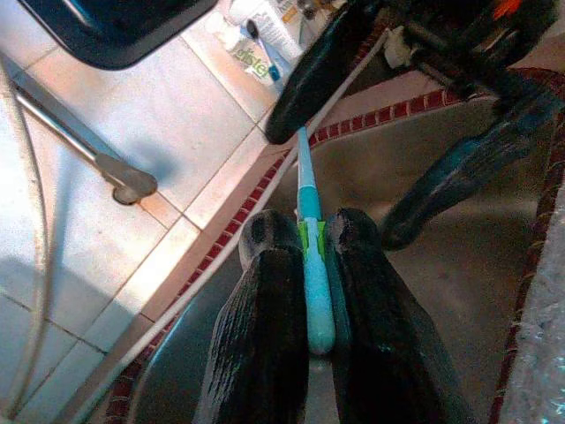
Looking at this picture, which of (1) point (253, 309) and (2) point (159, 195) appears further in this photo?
(2) point (159, 195)

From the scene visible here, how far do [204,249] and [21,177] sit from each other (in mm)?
216

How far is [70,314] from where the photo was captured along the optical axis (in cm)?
40.7

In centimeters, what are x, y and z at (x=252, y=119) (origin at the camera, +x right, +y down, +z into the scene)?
(-5.3, -14.7, 57.6)

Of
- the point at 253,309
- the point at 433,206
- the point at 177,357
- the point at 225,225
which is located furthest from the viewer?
the point at 225,225

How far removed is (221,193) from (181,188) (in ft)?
0.203

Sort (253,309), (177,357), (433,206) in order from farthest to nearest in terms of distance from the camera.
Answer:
(177,357) > (433,206) > (253,309)

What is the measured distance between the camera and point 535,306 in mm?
137

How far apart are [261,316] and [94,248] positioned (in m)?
0.431

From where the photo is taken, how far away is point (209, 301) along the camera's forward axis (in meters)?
0.411

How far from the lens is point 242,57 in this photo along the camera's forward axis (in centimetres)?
47.1

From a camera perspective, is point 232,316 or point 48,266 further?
point 48,266

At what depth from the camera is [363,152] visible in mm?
447

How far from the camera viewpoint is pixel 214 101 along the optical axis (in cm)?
53.8

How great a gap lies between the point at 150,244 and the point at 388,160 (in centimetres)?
32.4

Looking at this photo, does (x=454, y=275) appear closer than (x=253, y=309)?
No

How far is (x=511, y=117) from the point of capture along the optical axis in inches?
4.94

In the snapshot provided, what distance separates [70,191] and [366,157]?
14.12 inches

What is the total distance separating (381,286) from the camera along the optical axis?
0.068m

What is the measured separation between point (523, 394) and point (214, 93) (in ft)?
1.696

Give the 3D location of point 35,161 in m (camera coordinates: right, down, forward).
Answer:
(-0.260, -0.051, 0.367)

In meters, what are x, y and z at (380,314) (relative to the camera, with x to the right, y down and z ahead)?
(0.017, 0.018, 0.062)

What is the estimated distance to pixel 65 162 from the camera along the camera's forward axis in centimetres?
40.9
